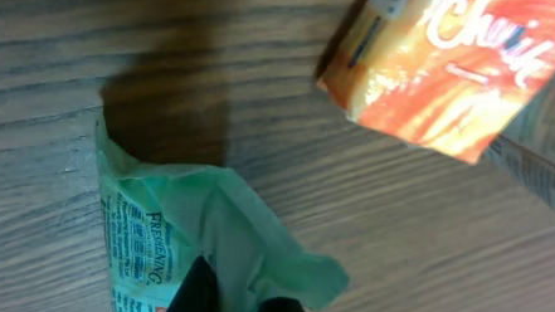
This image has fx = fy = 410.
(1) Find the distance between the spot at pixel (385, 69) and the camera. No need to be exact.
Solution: Its depth is about 10 cm.
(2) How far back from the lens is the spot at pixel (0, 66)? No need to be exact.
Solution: 9 cm, roughly.
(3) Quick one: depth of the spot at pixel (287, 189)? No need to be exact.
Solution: I'd say 15 cm.
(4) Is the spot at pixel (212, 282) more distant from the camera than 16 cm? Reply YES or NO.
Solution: NO
